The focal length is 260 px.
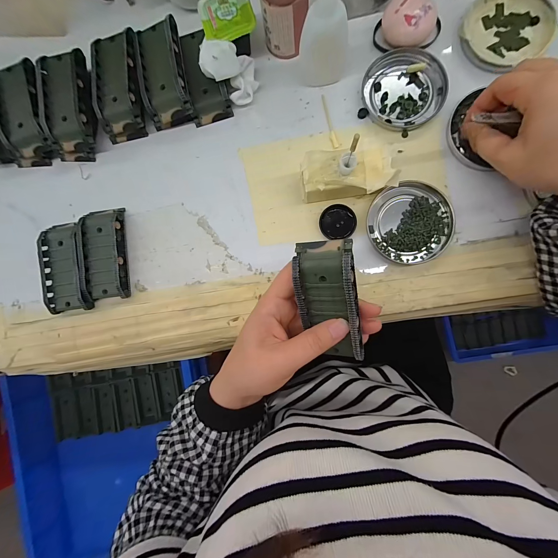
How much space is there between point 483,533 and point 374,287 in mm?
176

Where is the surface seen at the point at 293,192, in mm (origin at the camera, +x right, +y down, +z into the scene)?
(15, -90, 274)

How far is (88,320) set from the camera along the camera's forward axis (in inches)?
11.14

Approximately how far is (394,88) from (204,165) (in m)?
0.21

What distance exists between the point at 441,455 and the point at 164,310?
0.865 ft

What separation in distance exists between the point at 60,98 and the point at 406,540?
46.2cm

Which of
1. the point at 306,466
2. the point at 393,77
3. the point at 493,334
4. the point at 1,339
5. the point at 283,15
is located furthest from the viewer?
the point at 493,334

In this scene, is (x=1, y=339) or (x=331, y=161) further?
(x=1, y=339)

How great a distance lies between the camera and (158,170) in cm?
29.2

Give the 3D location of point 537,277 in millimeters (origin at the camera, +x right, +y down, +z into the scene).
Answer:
(236, -2, 240)

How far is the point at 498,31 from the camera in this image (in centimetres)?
26.0

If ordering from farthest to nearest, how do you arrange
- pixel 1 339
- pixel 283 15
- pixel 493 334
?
pixel 493 334 → pixel 1 339 → pixel 283 15

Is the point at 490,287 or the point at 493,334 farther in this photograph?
the point at 493,334

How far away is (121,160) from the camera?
296mm

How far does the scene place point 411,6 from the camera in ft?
0.80

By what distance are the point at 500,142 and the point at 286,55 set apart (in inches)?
8.75

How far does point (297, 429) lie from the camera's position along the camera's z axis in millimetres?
210

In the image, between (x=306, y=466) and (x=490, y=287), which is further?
(x=490, y=287)

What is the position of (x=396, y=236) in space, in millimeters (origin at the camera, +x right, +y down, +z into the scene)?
(116, -43, 260)

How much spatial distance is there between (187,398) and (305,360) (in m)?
0.14

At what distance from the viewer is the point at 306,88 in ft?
0.91

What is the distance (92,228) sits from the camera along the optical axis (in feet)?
0.92

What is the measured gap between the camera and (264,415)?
0.26m
